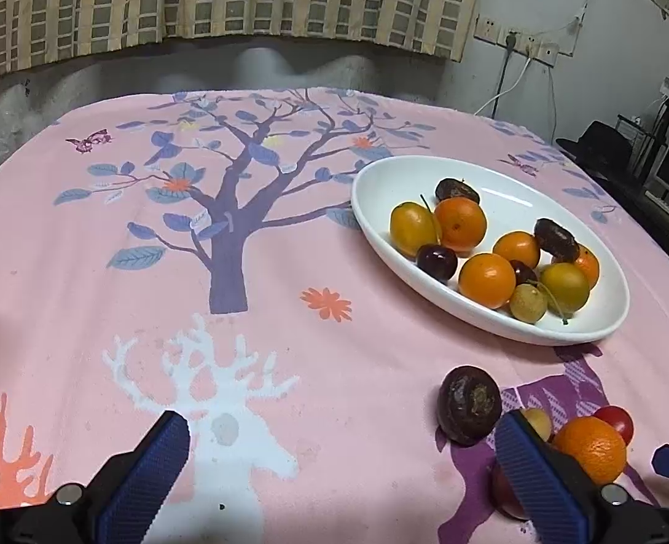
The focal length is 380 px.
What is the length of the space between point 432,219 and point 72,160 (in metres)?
0.399

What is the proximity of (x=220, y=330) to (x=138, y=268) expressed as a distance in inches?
3.33

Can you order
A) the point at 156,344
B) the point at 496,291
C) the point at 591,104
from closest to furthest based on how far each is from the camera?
1. the point at 156,344
2. the point at 496,291
3. the point at 591,104

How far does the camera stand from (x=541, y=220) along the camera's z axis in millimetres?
254

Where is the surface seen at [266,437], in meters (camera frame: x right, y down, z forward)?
(-0.032, 0.077, 0.162)

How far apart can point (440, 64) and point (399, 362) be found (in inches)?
43.66

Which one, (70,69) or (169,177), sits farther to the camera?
(70,69)

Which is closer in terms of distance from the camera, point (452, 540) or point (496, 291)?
point (452, 540)

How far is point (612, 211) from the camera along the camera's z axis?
431mm

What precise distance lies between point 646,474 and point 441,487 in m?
0.154

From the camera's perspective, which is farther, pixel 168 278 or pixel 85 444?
pixel 168 278

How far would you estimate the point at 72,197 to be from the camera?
11.62 inches

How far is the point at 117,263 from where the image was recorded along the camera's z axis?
0.777 feet

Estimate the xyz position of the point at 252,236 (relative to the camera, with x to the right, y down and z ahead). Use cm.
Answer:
(-6.2, -2.7, 27.9)

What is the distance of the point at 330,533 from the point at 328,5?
3.431 ft

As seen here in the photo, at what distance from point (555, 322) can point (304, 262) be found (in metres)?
0.190

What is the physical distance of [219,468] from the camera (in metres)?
0.147

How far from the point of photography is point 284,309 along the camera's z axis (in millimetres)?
226

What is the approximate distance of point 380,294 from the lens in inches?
9.84

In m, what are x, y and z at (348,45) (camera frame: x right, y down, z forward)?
(0.035, -0.651, 0.945)

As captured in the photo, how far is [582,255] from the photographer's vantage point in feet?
0.859

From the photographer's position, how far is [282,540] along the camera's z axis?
126 millimetres

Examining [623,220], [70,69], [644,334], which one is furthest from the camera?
[70,69]
